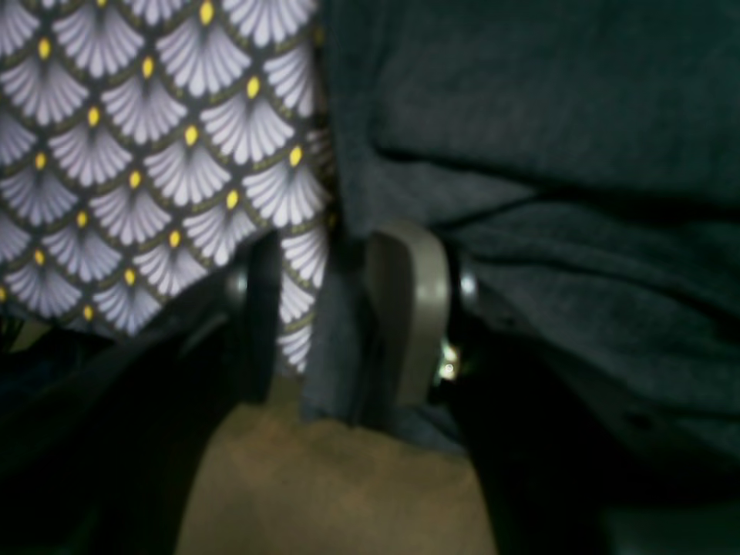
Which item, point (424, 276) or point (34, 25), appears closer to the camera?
point (424, 276)

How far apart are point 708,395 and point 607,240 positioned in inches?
2.52

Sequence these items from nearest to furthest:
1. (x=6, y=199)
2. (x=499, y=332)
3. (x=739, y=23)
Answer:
(x=499, y=332)
(x=739, y=23)
(x=6, y=199)

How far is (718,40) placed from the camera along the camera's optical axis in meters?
0.13

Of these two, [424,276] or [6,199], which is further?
[6,199]

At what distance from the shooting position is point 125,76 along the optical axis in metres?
0.14

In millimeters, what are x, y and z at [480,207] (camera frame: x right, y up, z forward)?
(38, 24, 147)

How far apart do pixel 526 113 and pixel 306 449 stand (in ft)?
3.45

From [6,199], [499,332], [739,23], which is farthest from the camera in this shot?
[6,199]

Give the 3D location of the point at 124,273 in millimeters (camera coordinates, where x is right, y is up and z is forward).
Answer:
(-99, 2, 162)

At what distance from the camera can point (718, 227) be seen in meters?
0.14

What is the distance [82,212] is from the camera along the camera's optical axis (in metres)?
0.16

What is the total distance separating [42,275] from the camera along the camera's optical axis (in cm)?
16.4

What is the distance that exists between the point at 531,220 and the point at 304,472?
108.2cm

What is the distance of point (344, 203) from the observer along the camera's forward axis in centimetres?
14.3

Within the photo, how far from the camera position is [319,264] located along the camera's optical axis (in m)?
0.16

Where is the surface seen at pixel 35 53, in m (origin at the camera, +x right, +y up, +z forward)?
(-0.122, 0.081, 0.143)

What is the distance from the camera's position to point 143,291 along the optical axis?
0.537ft

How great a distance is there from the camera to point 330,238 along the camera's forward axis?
15.6cm

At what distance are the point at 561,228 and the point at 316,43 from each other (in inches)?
4.06

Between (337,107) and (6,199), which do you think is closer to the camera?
(337,107)

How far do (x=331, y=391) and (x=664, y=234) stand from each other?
0.415 feet

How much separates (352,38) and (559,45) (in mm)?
65
